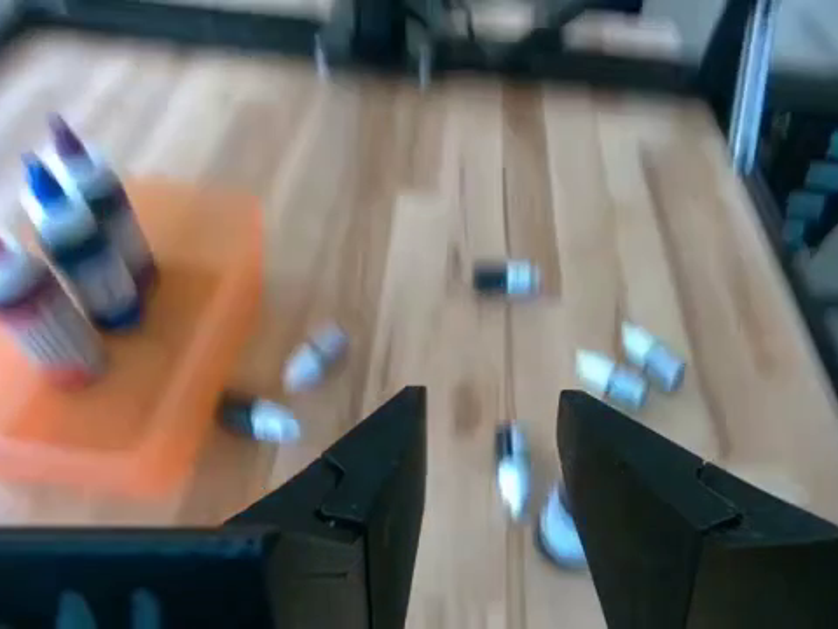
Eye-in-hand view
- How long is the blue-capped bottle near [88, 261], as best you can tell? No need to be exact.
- 11cm
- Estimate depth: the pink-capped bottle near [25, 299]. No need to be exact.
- 28cm
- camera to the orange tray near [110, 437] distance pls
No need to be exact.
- 32cm
